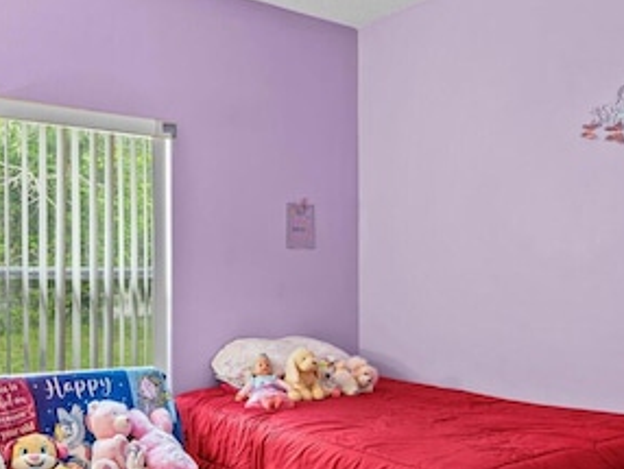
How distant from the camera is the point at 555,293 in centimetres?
363

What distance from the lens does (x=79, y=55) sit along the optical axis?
3365 mm

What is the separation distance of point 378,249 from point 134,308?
5.40 feet

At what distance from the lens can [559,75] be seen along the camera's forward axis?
3.66 metres

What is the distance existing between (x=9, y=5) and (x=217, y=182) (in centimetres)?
136

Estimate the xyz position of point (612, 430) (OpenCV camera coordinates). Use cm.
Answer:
(113, 76, 287)

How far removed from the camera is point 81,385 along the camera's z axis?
298 cm

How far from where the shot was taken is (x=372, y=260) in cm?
451

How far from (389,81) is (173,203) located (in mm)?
1606

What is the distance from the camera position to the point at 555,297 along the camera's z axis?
11.9 ft

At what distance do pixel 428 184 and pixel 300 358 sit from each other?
135 centimetres

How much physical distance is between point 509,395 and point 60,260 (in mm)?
2372

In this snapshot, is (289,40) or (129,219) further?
(289,40)

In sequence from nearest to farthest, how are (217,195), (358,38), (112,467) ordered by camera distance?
(112,467), (217,195), (358,38)

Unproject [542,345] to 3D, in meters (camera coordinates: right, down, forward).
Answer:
(1.11, 0.56, 3.66)

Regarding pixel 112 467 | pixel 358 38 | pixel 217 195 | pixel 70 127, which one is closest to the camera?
pixel 112 467

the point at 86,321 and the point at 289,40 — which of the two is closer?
the point at 86,321

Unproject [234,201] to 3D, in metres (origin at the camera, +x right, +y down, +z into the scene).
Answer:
(-0.45, -0.18, 3.95)

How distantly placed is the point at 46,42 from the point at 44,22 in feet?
0.30

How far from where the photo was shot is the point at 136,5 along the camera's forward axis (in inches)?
141

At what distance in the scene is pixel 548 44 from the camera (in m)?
3.70

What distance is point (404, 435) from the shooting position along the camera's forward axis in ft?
9.18

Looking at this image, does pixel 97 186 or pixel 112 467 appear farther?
pixel 97 186
